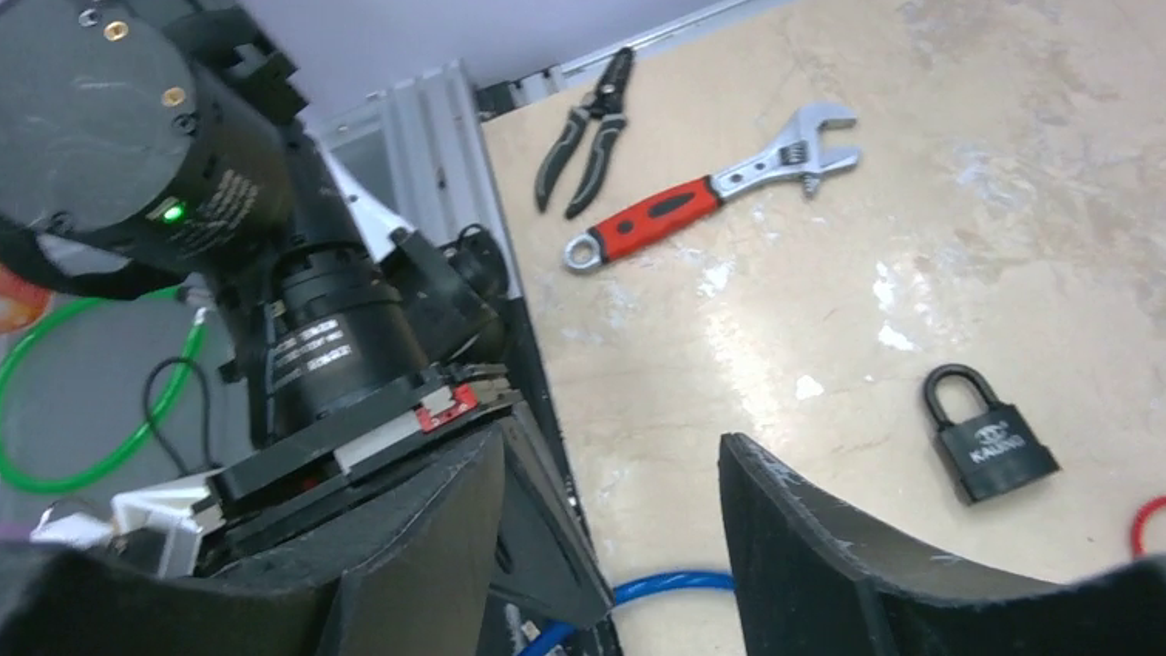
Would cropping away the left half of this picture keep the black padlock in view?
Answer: Yes.
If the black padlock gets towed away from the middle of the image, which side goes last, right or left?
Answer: Left.
